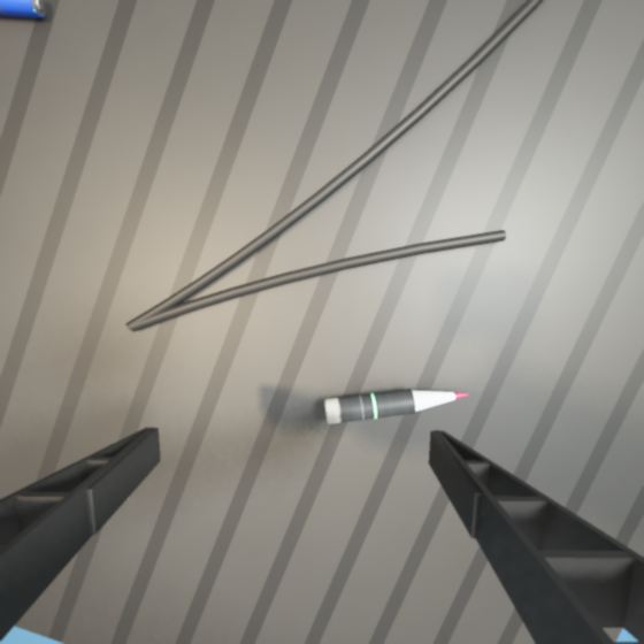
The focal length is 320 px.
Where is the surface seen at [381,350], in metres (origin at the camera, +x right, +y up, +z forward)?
(0.037, -0.018, 0.198)

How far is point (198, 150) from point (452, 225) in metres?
0.158

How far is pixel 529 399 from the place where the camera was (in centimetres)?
20.1

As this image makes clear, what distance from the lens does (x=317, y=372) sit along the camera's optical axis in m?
0.199

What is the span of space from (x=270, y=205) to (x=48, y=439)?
0.206 metres

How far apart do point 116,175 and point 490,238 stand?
22.5 centimetres

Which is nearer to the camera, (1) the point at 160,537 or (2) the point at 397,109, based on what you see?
(2) the point at 397,109

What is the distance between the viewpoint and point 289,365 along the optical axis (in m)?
0.198

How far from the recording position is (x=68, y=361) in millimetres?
198

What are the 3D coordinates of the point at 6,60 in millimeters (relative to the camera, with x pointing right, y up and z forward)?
(-182, 151, 182)

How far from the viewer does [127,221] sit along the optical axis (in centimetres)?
19.0

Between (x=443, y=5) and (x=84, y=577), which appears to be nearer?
(x=443, y=5)

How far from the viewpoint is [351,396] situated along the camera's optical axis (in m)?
0.193

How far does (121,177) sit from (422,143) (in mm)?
180

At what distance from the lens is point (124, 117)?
0.185 m

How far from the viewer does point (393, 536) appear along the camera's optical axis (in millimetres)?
209

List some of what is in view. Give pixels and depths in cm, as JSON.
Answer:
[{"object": "marker", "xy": [384, 404], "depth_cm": 18.6}]
